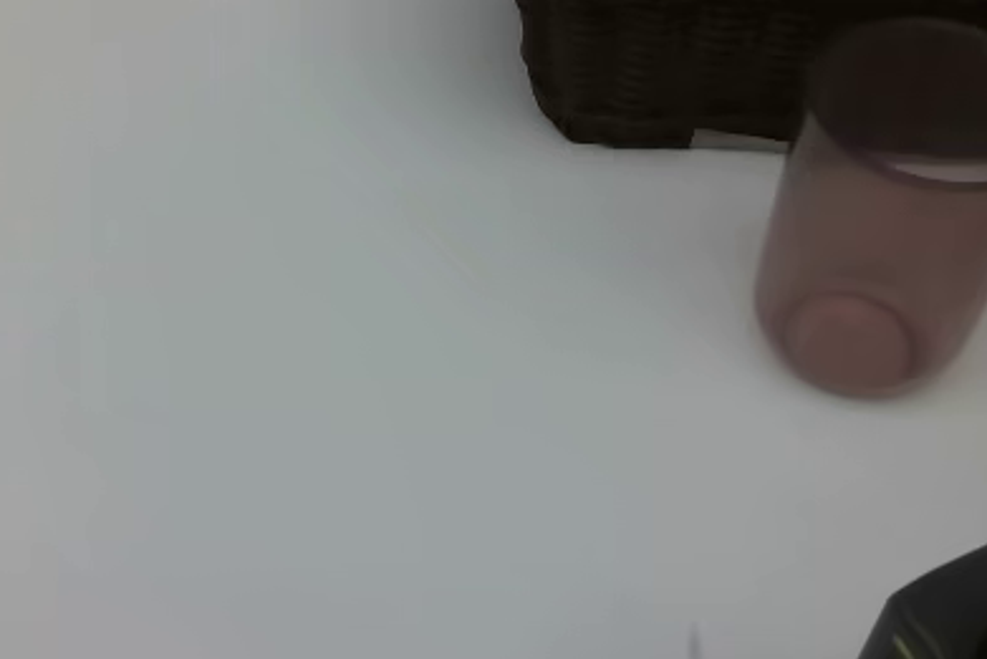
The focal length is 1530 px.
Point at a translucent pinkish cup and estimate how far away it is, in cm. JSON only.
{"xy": [932, 137], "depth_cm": 40.3}
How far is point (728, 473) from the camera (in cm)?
44.2
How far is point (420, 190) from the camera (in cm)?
51.9
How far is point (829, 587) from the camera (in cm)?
41.7
